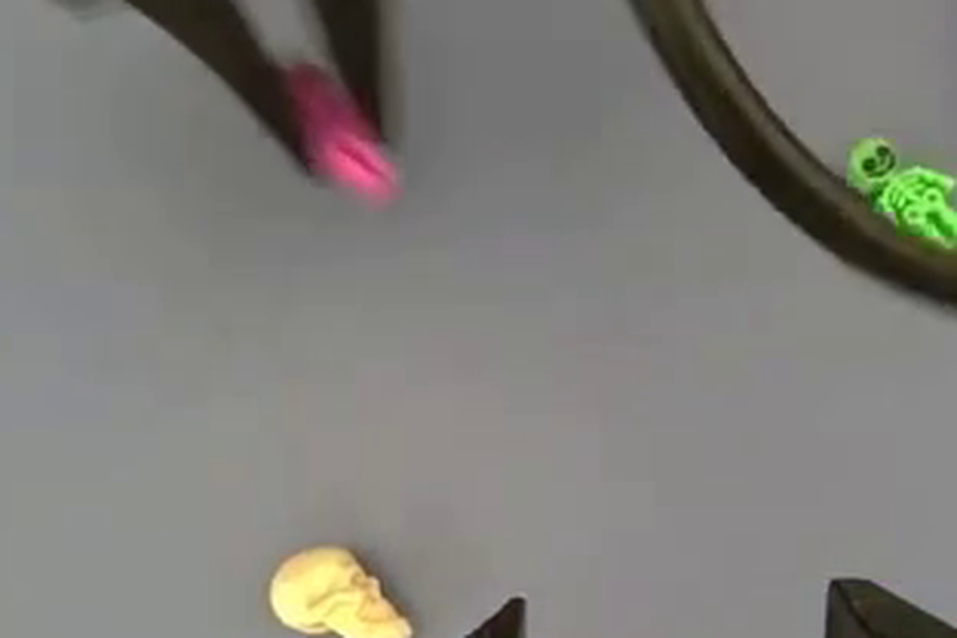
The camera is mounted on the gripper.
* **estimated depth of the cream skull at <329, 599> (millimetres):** 231
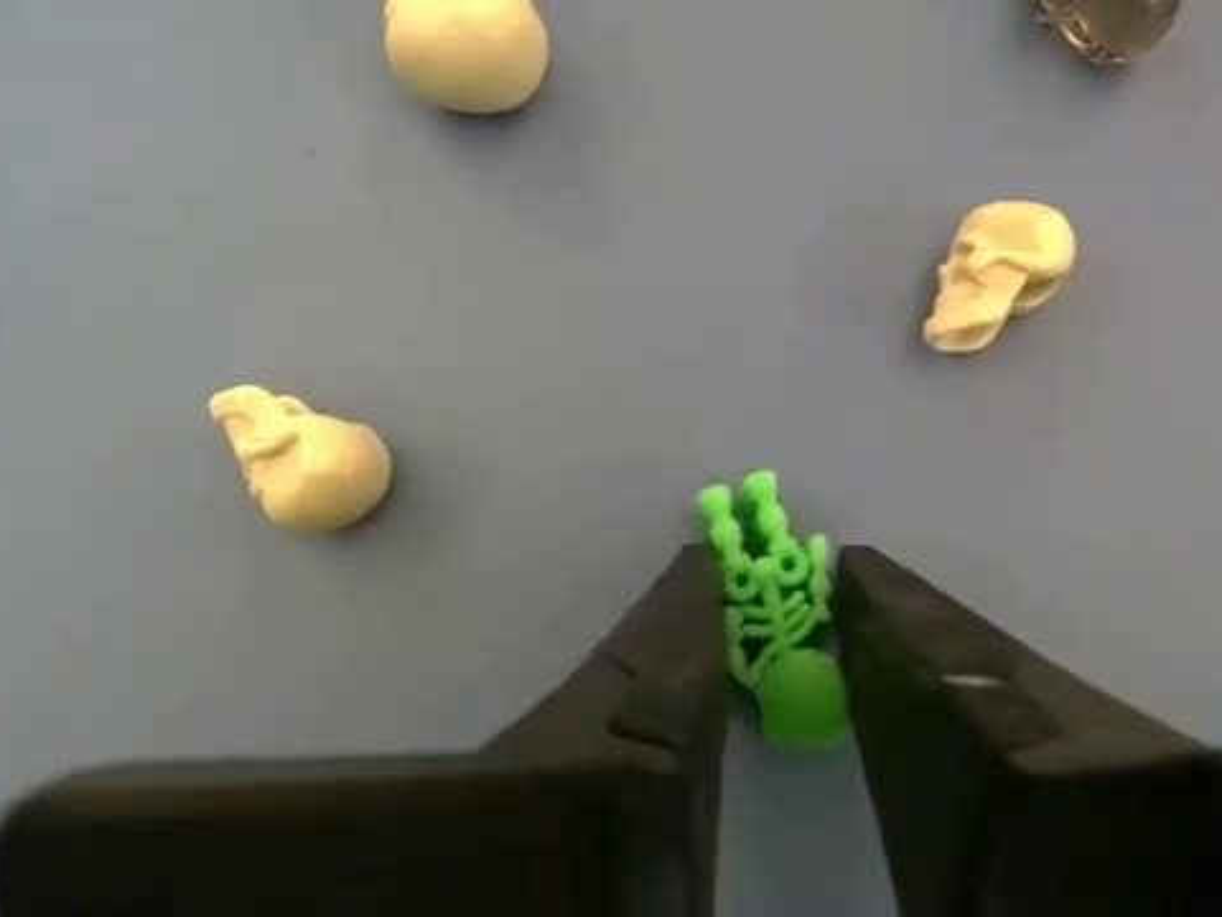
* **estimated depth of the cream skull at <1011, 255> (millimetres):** 110
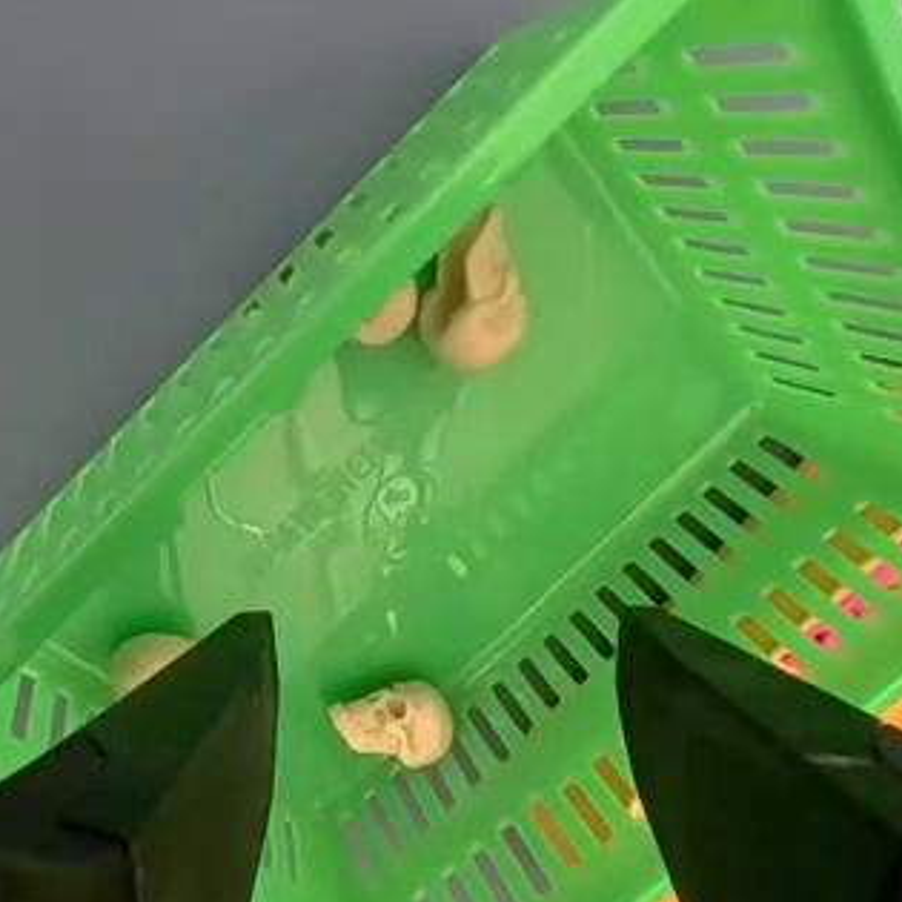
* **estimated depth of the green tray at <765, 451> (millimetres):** 177
